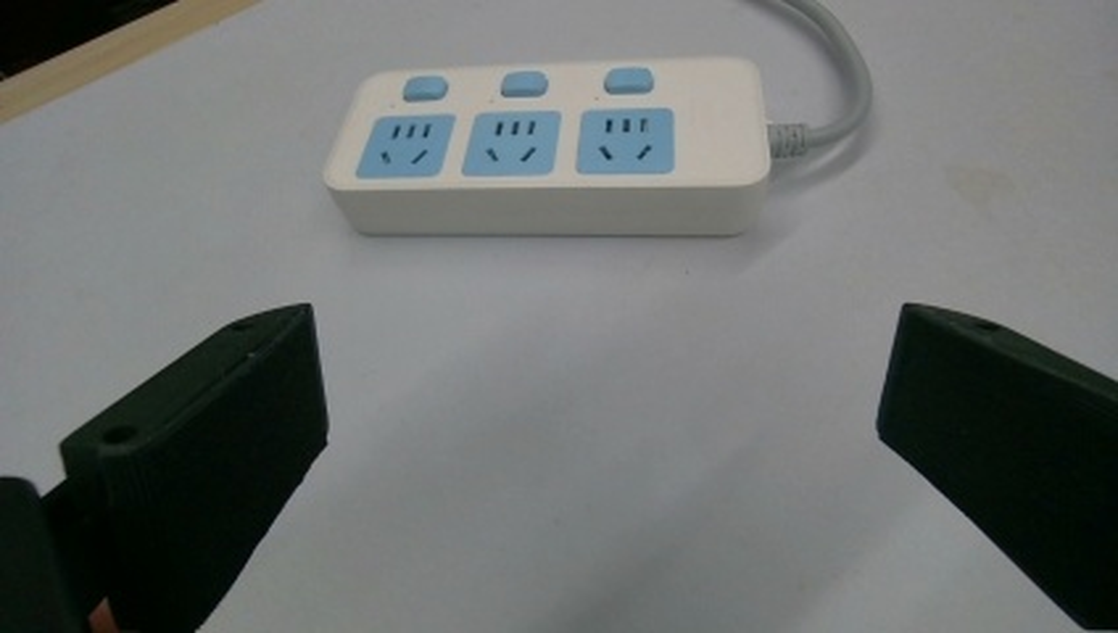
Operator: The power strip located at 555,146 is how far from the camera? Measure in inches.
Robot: 8.3 in
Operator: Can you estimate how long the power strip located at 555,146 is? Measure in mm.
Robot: 165 mm
